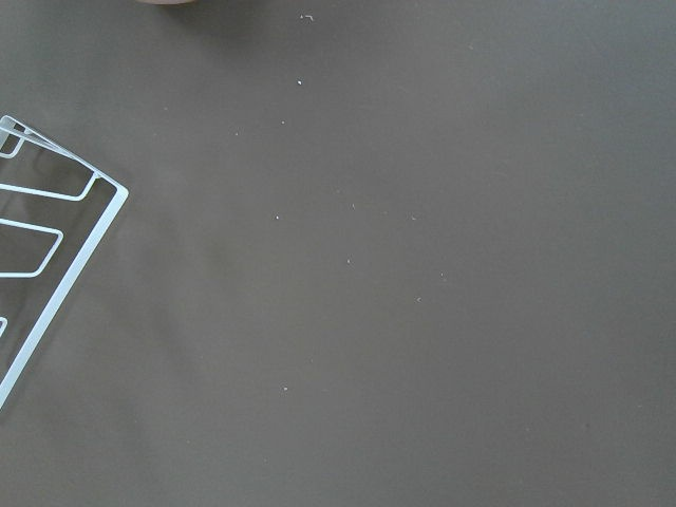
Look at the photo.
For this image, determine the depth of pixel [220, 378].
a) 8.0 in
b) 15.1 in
b) 15.1 in
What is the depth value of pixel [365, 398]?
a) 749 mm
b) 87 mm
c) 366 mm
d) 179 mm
c) 366 mm
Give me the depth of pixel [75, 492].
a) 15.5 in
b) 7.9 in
a) 15.5 in
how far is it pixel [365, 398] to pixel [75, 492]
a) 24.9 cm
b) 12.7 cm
a) 24.9 cm
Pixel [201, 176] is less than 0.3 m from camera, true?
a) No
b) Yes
a) No
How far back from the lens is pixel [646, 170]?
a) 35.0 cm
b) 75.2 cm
a) 35.0 cm
